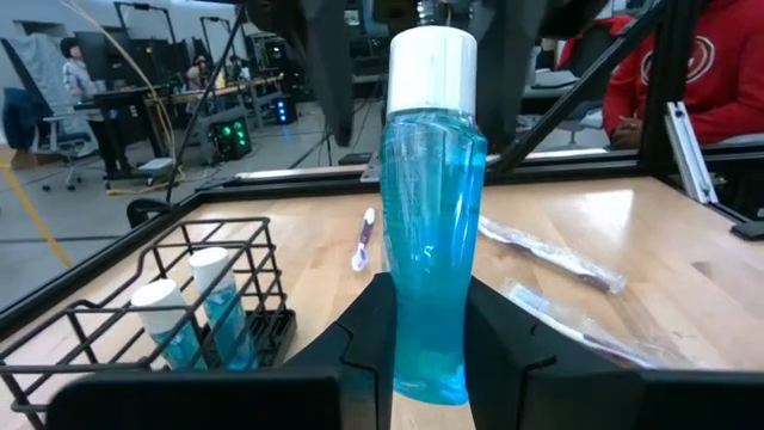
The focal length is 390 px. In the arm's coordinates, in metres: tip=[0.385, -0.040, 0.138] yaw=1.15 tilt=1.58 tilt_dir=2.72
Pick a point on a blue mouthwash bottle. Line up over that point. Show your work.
Blue mouthwash bottle: at (426, 215)
Going straight down, the gripper lands at: (420, 286)
Error right in the image ≈ 0.002 m
Error up in the image ≈ -0.012 m (measured parallel to the ground, though from here the point appears above the landing spot)
Image right, in the arm's axes = (cos(yaw), sin(yaw)) = (cos(1.15), sin(1.15)) = (0.408, 0.913)
Image up, in the arm's axes = (-sin(yaw), cos(yaw)) = (-0.913, 0.408)
Move = error right · image right + error up · image up = 0.002 · (0.408, 0.913) + (-0.012) · (-0.913, 0.408) = (0.012, -0.003) m
Target = tip + move = (0.385, -0.040) + (0.012, -0.003) = (0.397, -0.043) m
Length of the move = √(0.012² + (-0.003)²) = 0.012 m
Lined up to begin with (within 0.02 m)? 0.012 < 0.02, so yes
